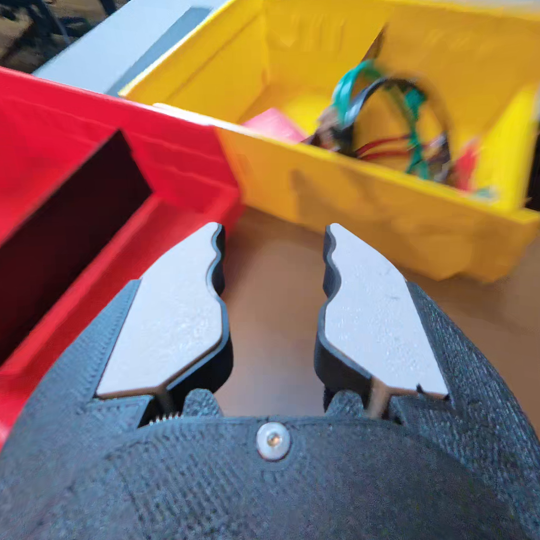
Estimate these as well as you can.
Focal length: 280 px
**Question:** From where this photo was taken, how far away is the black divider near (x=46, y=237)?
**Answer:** 20.7 cm

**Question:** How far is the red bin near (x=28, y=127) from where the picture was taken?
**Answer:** 28.8 cm

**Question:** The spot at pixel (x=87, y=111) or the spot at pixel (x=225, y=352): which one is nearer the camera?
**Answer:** the spot at pixel (x=225, y=352)

